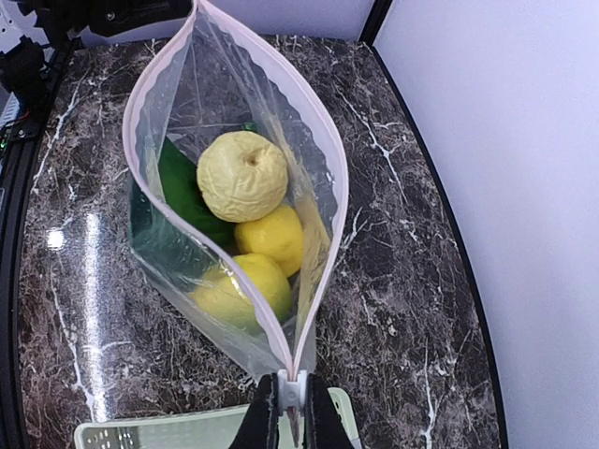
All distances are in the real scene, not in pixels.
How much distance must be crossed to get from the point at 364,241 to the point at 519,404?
39.3 cm

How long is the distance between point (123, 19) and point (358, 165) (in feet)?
1.415

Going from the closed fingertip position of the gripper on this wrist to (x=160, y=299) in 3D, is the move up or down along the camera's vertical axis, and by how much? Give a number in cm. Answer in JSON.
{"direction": "down", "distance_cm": 4.4}

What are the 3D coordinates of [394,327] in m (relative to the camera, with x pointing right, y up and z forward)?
(0.148, -0.147, 0.427)

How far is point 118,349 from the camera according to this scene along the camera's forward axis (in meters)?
0.346

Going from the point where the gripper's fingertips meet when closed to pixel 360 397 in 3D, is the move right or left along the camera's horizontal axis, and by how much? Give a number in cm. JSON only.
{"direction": "right", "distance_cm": 9.3}

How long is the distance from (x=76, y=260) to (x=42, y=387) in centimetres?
18.6

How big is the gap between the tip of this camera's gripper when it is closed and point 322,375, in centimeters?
32.6

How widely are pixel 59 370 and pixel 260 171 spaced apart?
0.376 meters

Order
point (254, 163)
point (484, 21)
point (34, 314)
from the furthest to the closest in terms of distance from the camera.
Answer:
point (484, 21) > point (34, 314) > point (254, 163)

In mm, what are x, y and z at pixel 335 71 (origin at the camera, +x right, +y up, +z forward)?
(95, 326, 624)

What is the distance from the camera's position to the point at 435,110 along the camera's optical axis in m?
0.560

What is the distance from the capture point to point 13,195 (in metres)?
0.386

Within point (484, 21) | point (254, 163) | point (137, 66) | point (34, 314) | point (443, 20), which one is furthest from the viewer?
point (137, 66)

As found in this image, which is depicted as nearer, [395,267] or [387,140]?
[395,267]

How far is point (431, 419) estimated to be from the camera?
0.378 meters

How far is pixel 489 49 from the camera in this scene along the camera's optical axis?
0.399 m

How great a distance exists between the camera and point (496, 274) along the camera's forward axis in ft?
1.486

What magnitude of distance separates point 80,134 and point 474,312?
0.731 metres

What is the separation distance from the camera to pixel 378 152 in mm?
551

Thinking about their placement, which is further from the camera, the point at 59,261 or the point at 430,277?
the point at 430,277

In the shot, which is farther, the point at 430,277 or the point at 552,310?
the point at 430,277

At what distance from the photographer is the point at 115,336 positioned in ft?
1.153

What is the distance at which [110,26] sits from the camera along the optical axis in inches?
6.67

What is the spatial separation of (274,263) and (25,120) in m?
0.575

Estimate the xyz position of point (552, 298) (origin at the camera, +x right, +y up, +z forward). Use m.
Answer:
(0.373, -0.105, 0.343)

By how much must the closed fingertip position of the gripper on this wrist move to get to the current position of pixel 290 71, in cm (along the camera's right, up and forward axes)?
(0.0, 12.0, 3.8)
